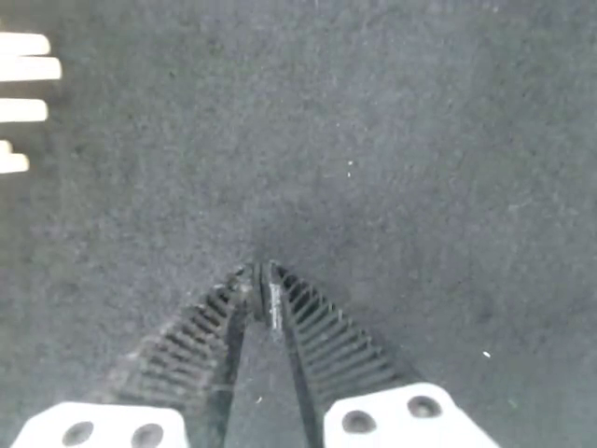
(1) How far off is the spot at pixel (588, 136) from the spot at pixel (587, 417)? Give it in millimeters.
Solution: 103 millimeters
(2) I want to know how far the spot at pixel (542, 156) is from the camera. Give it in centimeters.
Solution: 13 centimeters
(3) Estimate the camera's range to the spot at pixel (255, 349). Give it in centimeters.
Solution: 13 centimeters
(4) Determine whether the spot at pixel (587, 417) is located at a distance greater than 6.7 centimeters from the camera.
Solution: Yes
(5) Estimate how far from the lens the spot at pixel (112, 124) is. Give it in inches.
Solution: 4 inches
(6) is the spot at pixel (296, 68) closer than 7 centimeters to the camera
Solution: No
